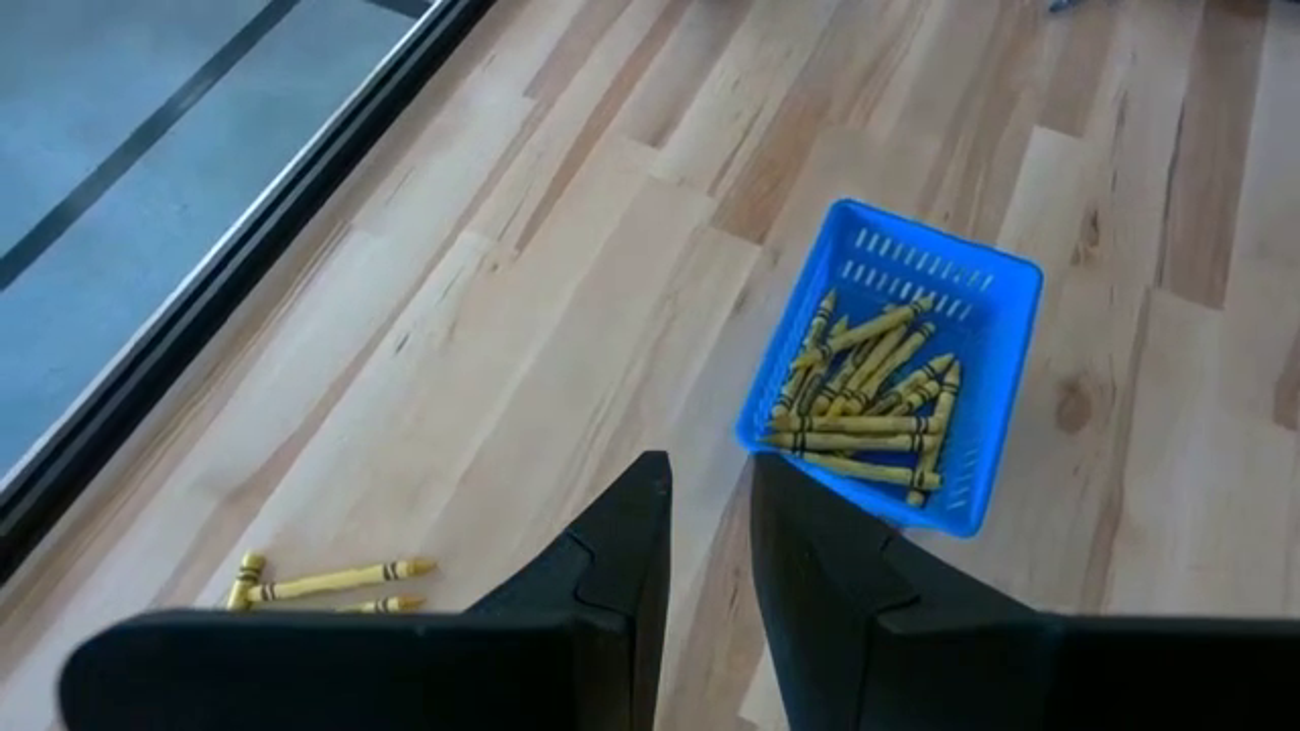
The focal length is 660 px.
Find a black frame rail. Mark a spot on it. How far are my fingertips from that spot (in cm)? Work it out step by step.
Where the fingertips would meet: pixel (715, 486), depth ≈ 11.0 cm
Black frame rail: pixel (55, 474), depth ≈ 34.5 cm
Forward = object depth − fingertip depth = 34.5 − 11.0 = 23.5 cm
Right of the fingertips ≈ -32.7 cm
Down from the fingertips ≈ 3.6 cm
Distance = √(forward² + right² + down²) = √(23.5² + (-32.7)² + 3.6²) = 40.4 cm
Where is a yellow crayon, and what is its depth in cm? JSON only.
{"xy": [386, 571], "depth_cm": 32.9}
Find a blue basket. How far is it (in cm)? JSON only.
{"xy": [882, 256], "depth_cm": 37.0}
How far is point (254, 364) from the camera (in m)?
0.385
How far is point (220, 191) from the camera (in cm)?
157.5
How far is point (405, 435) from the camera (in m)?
0.366
